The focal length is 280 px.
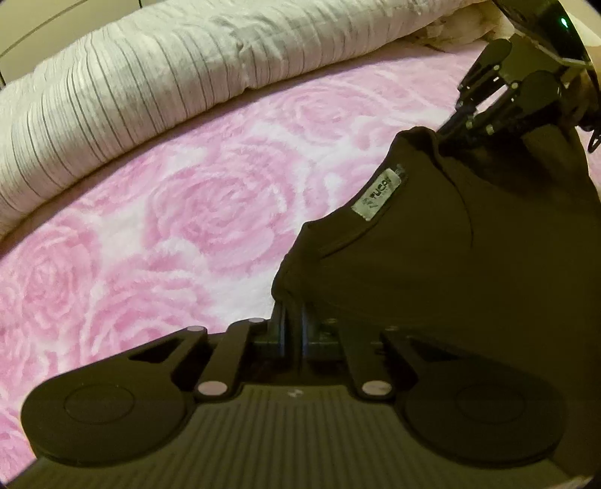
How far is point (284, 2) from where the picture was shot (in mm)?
240

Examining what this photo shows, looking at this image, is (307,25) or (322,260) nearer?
(322,260)

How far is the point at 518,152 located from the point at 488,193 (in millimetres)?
115

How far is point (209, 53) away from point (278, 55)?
7.8 centimetres

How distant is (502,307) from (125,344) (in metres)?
0.247

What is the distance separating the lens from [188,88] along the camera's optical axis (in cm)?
21.8

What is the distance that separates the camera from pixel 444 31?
40.8cm

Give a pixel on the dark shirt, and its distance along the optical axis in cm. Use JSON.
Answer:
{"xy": [469, 263], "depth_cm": 16.6}

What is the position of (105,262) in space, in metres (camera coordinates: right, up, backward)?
(-0.146, -0.014, -0.175)

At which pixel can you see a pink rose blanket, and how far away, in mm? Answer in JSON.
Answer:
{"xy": [169, 225], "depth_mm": 193}

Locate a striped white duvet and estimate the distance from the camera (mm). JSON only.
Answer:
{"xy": [150, 75], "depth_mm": 192}

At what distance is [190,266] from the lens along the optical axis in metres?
0.177

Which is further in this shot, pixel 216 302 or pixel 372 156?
pixel 372 156

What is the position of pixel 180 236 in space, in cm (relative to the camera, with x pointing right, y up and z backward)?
(-8.5, 0.5, -18.8)

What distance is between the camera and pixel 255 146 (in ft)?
0.773

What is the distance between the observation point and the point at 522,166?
0.227m

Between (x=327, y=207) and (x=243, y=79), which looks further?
(x=243, y=79)

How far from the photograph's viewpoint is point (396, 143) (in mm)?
224

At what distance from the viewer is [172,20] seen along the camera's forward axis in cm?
23.0

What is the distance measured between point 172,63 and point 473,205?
290 mm
